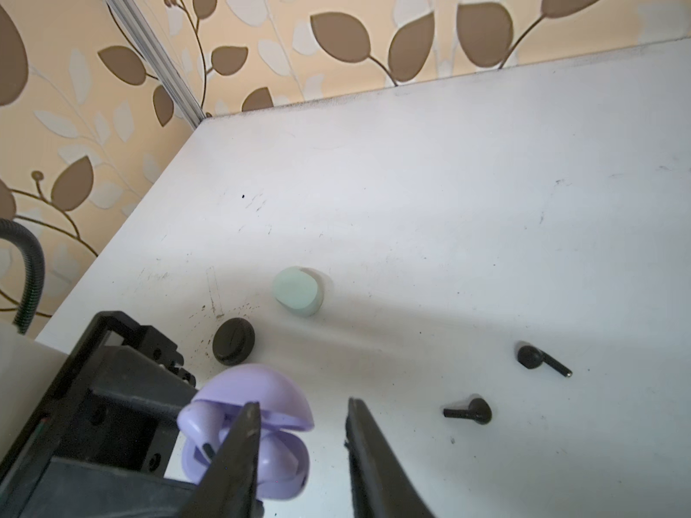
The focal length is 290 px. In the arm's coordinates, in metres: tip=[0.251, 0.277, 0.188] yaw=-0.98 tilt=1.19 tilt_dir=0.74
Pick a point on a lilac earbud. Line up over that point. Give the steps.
Lilac earbud: pixel (201, 416)
Going straight down, the gripper lands at: (316, 427)
Error right in the picture ≈ -0.038 m
Error up in the picture ≈ 0.004 m
Picture right, in the arm's axes = (cos(yaw), sin(yaw)) = (cos(-0.98), sin(-0.98)) = (0.557, -0.830)
Picture up, in the arm's axes = (-sin(yaw), cos(yaw)) = (0.830, 0.557)
Move = error right × picture right + error up × picture up = -0.038 × (0.557, -0.830) + 0.004 × (0.830, 0.557) = (-0.018, 0.034) m
New position = tip + move = (0.251, 0.277) + (-0.018, 0.034) = (0.233, 0.311) m
Length of the move = √((-0.018)² + 0.034²) = 0.038 m
Already lined up (within 0.02 m)? 0.038 ≥ 0.02, so no
